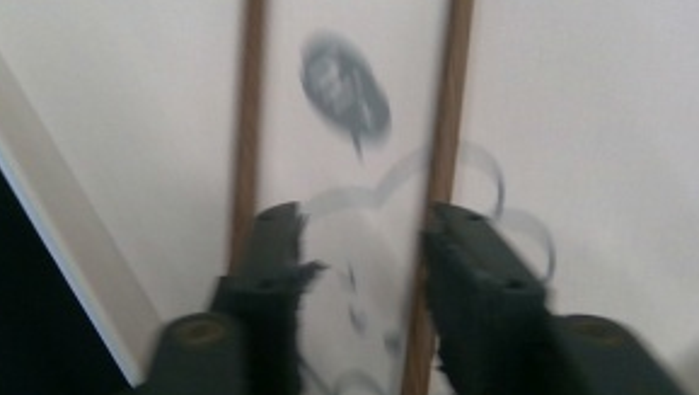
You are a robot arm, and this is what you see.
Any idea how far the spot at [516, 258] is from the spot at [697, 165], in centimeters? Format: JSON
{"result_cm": 9.0}
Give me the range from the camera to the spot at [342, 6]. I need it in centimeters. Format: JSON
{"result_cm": 14.8}
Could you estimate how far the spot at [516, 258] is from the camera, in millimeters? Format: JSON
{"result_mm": 84}
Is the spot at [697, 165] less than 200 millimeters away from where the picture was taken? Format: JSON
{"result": true}
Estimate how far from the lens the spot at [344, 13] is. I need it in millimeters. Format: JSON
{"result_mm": 148}
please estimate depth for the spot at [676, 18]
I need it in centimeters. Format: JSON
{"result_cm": 14.8}
